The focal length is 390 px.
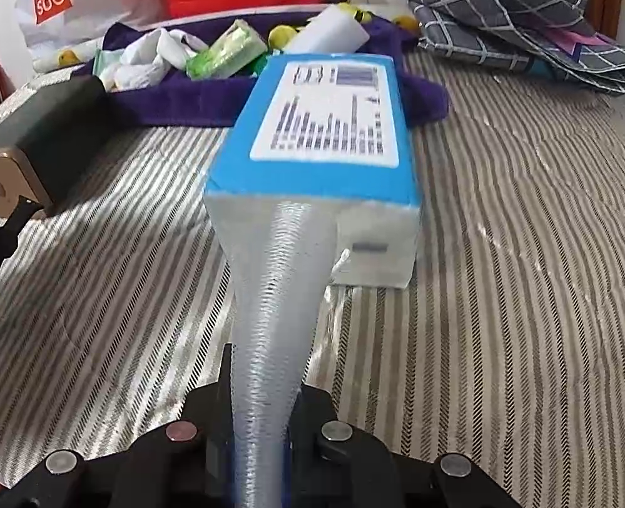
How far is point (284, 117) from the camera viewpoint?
18.1cm

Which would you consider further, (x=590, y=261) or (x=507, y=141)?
(x=507, y=141)

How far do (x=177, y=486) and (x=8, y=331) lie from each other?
0.632 ft

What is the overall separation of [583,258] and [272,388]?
0.211 metres

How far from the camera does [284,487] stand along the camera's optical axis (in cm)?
6.9

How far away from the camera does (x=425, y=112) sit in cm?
26.9

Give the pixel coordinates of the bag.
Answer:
[276, 327]

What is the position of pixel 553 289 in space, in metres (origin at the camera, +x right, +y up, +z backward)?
(0.135, -0.019, -0.182)

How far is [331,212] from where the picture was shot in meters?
0.149

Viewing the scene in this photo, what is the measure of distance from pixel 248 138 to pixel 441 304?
0.400 ft

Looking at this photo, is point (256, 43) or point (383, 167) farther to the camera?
point (256, 43)

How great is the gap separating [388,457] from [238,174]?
0.122 m

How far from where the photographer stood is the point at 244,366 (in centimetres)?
8.4

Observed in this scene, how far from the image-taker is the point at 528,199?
227 millimetres

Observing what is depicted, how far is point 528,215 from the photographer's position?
21.8 centimetres

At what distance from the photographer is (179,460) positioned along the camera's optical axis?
6.7 centimetres

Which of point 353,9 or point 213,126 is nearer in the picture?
point 213,126

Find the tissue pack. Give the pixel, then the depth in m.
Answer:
(326, 133), 0.170 m

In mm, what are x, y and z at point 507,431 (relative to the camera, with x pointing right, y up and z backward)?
(87, -75, -139)
